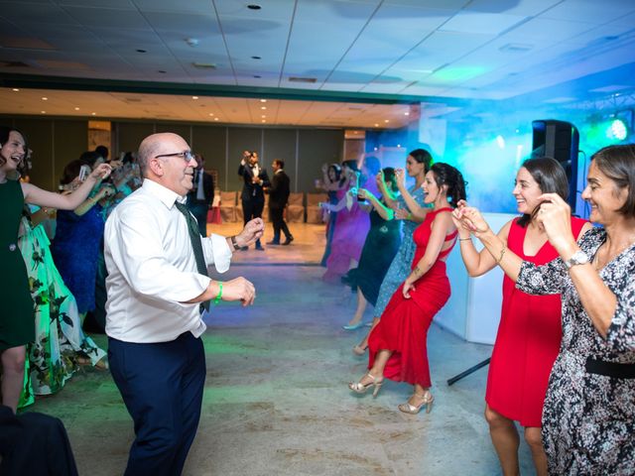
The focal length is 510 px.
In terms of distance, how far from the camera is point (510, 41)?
5.64 meters

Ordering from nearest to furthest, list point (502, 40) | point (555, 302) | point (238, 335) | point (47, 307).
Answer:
1. point (555, 302)
2. point (47, 307)
3. point (238, 335)
4. point (502, 40)

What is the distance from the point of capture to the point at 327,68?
24.4ft

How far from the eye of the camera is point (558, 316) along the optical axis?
2029 millimetres

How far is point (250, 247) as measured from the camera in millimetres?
9797

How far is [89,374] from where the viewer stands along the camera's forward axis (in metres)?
3.60

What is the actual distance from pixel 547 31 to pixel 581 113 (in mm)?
4128

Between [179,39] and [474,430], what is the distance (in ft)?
17.3

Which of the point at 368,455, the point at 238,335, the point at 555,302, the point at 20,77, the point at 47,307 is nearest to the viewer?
the point at 555,302

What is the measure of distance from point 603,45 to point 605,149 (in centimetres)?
521

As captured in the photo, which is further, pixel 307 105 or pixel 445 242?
pixel 307 105

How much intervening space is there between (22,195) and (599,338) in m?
2.68

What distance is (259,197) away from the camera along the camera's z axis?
945 centimetres

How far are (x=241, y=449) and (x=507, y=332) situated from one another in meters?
1.48

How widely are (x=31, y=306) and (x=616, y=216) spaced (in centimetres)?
272

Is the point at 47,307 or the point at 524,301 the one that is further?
the point at 47,307

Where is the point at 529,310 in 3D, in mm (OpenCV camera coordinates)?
(852, 293, 2057)

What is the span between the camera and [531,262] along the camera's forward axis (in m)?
2.04

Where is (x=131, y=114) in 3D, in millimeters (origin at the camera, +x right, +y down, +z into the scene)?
(-5290, -3513, 14547)

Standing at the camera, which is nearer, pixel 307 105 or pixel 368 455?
pixel 368 455

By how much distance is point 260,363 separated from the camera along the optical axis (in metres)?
3.87

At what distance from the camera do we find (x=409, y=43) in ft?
19.2

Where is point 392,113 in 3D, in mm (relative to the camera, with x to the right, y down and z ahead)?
(1777, -2953, 12133)
